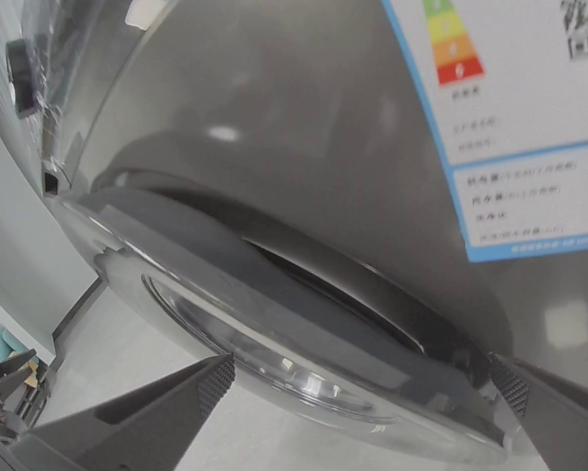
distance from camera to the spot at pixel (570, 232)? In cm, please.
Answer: 5.5
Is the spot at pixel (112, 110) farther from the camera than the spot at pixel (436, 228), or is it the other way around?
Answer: spot at pixel (112, 110)
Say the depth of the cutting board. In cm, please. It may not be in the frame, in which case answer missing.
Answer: missing
